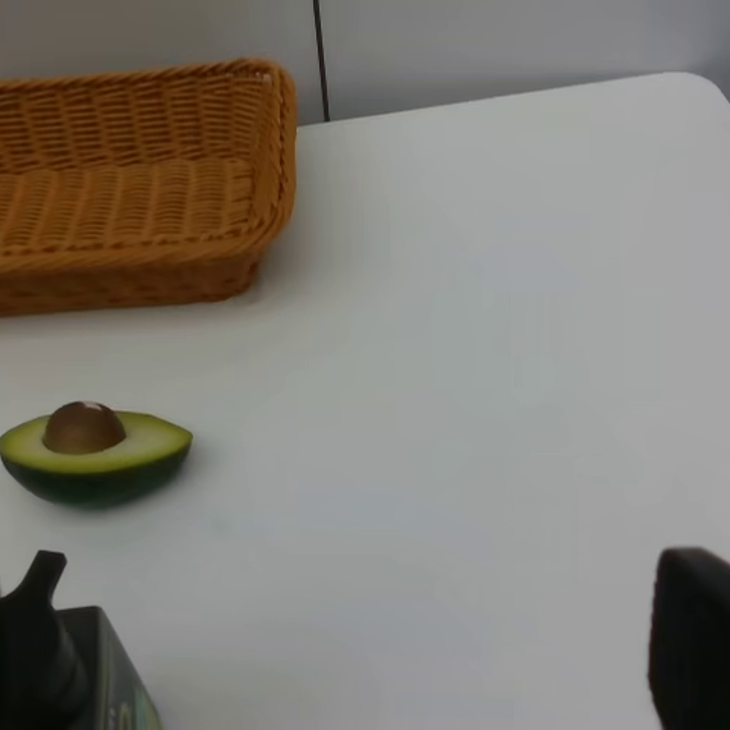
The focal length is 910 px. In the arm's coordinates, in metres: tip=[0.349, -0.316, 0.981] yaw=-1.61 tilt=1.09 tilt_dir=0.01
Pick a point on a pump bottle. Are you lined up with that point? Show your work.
Pump bottle: at (70, 669)
Spot straight below the gripper: below the image
Error right in the image ≈ -0.087 m
Error up in the image ≈ 0.057 m
Image right, in the arm's axes = (cos(yaw), sin(yaw)) = (cos(-1.61), sin(-1.61)) = (-0.039, -0.999)
Image up, in the arm's axes = (-sin(yaw), cos(yaw)) = (0.999, -0.039)
Move = error right × image right + error up × image up = -0.087 × (-0.039, -0.999) + 0.057 × (0.999, -0.039) = (0.060, 0.085) m
Target = tip + move = (0.349, -0.316) + (0.060, 0.085) = (0.409, -0.231) m
Length of the move = √(0.060² + 0.085²) = 0.104 m
Lined up (within 0.02 m)? 0.104 ≥ 0.02, so no
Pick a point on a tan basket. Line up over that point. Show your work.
Tan basket: at (55, 280)
Spot straight below the gripper: below the image
Error right in the image ≈ -0.161 m
Error up in the image ≈ 0.319 m
Image right, in the arm's axes = (cos(yaw), sin(yaw)) = (cos(-1.61), sin(-1.61)) = (-0.039, -0.999)
Image up, in the arm's axes = (-sin(yaw), cos(yaw)) = (0.999, -0.039)
Move = error right × image right + error up × image up = -0.161 × (-0.039, -0.999) + 0.319 × (0.999, -0.039) = (0.325, 0.148) m
Target = tip + move = (0.349, -0.316) + (0.325, 0.148) = (0.674, -0.168) m
Length of the move = √(0.325² + 0.148²) = 0.357 m
Lined up before moving (within 0.02 m)? 0.357 ≥ 0.02, so no
